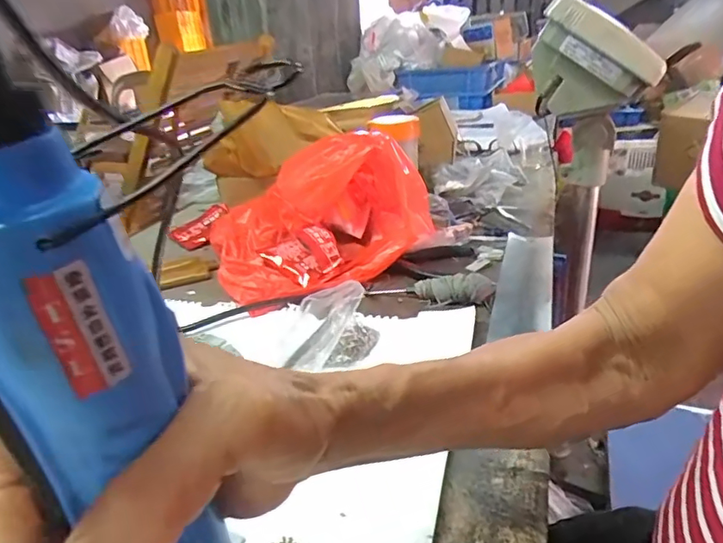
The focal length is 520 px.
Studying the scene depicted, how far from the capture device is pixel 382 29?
1695 millimetres

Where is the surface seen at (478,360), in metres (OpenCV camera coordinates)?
(0.053, 0.041, 0.238)

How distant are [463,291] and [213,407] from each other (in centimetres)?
40.1

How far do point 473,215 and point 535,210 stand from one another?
115 millimetres

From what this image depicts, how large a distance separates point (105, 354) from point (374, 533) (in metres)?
0.222

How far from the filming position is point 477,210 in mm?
722

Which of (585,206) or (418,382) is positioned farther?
(585,206)

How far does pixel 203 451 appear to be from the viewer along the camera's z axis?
0.124 metres

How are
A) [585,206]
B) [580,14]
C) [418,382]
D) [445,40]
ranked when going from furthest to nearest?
[445,40], [585,206], [580,14], [418,382]

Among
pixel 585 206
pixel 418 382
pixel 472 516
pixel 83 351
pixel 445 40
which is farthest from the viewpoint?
pixel 445 40

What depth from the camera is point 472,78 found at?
156.8 cm

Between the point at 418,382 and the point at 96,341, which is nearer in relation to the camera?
the point at 96,341

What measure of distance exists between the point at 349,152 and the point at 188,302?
0.816 ft

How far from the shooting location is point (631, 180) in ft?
7.527

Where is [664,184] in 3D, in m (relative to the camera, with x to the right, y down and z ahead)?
(1.051, -0.300, 1.803)

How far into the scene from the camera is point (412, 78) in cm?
161.9

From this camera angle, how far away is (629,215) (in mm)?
2389

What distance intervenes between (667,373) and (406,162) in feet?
1.259

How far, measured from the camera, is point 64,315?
3.91 inches

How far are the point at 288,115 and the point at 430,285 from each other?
443 mm

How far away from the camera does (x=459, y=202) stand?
0.758 meters

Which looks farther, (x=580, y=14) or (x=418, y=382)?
(x=580, y=14)

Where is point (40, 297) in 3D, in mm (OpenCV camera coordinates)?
(-59, 5, 95)
